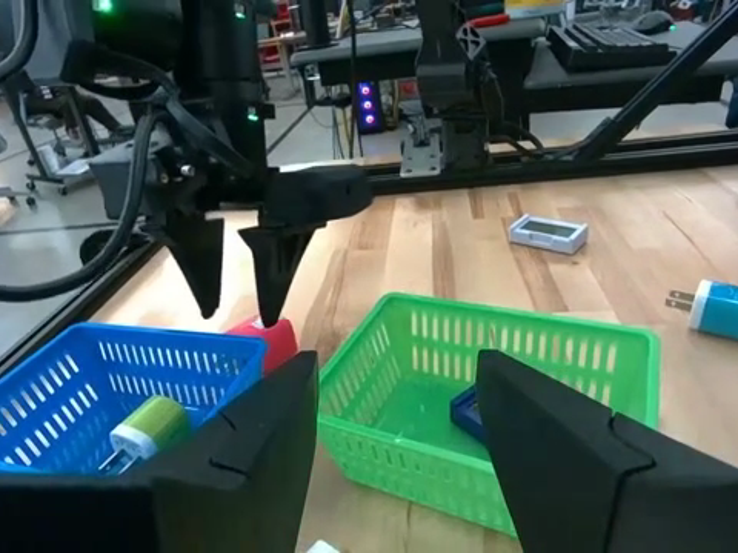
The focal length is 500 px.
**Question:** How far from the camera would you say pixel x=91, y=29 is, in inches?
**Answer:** 9.1 in

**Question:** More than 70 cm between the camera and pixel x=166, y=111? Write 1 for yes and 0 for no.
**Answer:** 0

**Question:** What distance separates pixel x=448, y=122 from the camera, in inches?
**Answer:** 23.3 in

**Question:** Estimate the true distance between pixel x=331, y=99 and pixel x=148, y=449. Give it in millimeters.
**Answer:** 917 mm

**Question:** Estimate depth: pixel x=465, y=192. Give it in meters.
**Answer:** 0.599 m

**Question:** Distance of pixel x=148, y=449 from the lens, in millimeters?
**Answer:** 264 mm

